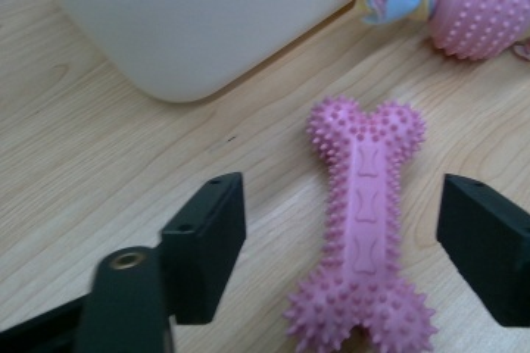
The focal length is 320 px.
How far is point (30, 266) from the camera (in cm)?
14.9
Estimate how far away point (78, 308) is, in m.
0.060
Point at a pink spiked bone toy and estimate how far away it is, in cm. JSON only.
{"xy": [354, 293], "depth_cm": 11.9}
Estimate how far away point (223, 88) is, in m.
0.193
